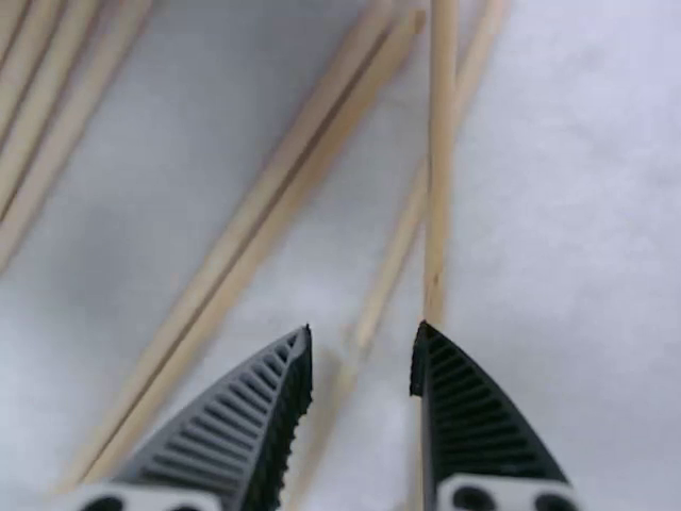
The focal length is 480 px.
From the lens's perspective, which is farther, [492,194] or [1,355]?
[1,355]

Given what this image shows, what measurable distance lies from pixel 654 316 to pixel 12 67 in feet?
0.626

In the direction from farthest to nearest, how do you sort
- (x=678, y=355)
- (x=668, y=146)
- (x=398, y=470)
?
1. (x=398, y=470)
2. (x=678, y=355)
3. (x=668, y=146)

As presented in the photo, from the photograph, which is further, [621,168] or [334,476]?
[334,476]

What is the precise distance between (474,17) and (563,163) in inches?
1.72

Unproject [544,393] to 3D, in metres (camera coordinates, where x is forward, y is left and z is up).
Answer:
(0.153, -0.064, -0.043)

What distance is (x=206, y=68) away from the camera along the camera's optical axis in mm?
123

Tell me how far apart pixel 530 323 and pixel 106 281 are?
0.421ft

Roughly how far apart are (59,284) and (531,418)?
154 mm

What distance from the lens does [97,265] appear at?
0.145m

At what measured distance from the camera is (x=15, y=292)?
14.9 cm

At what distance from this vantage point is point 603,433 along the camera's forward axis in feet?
0.513

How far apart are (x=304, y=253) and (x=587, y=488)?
126mm

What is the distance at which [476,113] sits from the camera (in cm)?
12.4

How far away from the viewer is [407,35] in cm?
11.8

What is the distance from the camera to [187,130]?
0.424 feet

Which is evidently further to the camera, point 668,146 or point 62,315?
point 62,315

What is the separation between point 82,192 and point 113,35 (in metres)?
0.043

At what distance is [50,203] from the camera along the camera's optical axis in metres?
0.139

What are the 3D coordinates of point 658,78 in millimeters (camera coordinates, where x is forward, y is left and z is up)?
(119, -79, 44)

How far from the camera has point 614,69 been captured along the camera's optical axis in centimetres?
11.9

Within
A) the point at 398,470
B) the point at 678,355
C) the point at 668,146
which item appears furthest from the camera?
the point at 398,470

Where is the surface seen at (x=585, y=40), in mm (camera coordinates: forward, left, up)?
(117, -59, 52)
